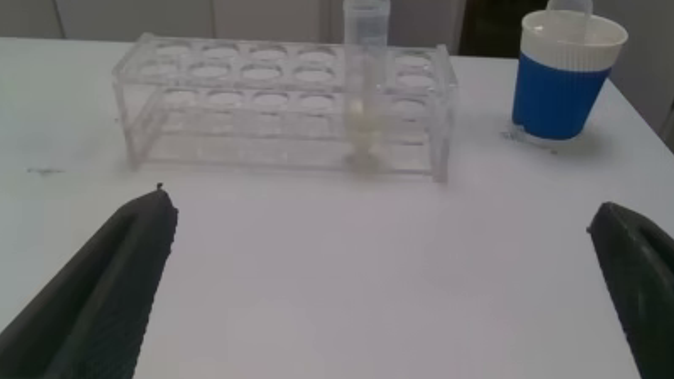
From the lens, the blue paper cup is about 407 mm away.
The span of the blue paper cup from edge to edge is 64 mm.
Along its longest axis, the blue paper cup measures 97 mm.
